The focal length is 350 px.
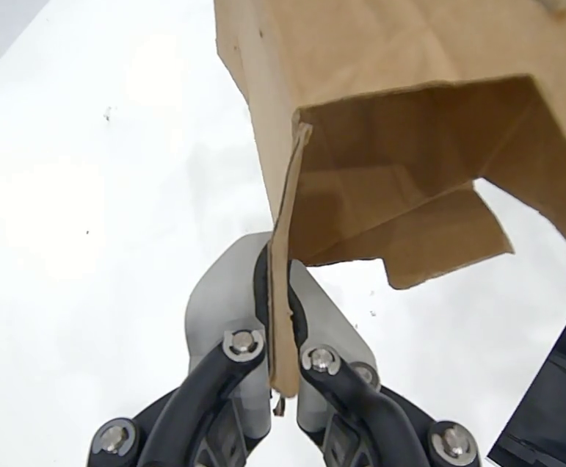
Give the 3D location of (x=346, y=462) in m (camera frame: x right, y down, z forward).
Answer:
(0.015, 0.052, 0.075)

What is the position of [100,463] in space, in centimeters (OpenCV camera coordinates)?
(-3.6, 4.5, 6.3)

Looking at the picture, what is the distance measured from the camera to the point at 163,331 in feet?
0.99

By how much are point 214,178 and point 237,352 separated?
261mm

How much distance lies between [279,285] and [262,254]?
0.055 ft

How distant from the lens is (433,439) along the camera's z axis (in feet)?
0.23

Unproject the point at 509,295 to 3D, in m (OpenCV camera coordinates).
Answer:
(0.205, 0.055, 0.310)

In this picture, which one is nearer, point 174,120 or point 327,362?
point 327,362

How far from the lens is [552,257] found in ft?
1.04

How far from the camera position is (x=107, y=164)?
33.2 cm

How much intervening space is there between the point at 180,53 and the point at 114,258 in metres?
0.21

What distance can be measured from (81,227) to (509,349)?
1.323 ft

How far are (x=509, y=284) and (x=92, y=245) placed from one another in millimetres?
382

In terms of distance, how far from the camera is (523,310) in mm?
308

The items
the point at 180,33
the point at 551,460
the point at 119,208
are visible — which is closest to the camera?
the point at 119,208

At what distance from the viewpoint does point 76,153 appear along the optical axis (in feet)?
1.09

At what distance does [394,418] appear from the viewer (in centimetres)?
7.0

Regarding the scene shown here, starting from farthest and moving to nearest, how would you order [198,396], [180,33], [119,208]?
[180,33], [119,208], [198,396]

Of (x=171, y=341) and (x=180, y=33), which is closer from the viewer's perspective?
(x=171, y=341)

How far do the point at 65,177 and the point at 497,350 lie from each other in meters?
0.43

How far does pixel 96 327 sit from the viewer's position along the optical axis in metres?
0.30

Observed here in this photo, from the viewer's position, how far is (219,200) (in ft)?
1.07

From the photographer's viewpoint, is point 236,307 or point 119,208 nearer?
point 236,307
